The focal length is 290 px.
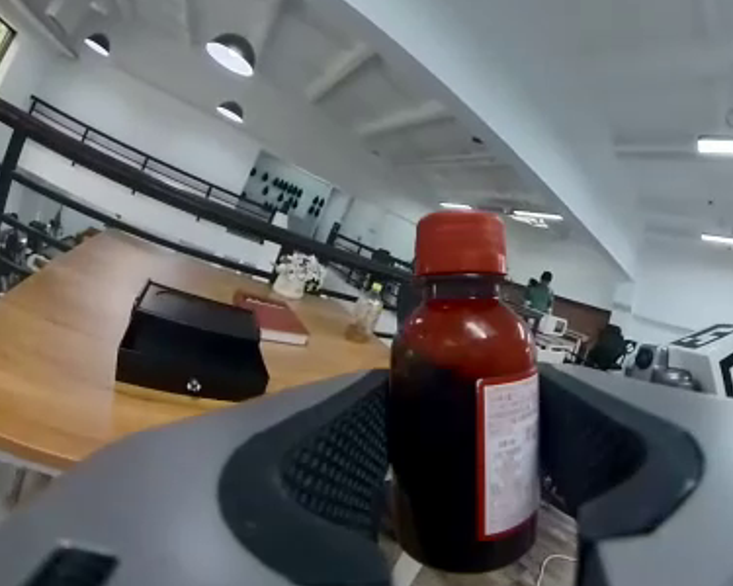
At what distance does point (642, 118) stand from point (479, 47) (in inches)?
95.99

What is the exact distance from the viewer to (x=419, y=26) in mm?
1284

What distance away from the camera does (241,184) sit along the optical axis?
251.22 inches

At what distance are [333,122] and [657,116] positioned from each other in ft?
21.02

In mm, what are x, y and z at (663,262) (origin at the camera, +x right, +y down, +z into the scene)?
(5328, -231, 3680)

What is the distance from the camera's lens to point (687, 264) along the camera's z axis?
3309 mm

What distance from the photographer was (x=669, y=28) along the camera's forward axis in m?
0.92

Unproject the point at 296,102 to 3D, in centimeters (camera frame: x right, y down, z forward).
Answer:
(-177.6, -404.4, 578.7)

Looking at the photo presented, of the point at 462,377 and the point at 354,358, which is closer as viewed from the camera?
the point at 462,377

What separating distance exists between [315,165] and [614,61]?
20.186 feet

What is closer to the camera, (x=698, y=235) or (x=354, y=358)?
(x=354, y=358)

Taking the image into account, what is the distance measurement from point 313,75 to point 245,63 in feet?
10.22

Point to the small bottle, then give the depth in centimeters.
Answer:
[464,417], 9.1 centimeters

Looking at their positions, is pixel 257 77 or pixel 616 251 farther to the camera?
pixel 257 77

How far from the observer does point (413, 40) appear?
4.258 feet

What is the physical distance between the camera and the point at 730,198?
2.05m

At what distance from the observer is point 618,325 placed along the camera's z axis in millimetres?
4361

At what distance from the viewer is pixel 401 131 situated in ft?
17.41
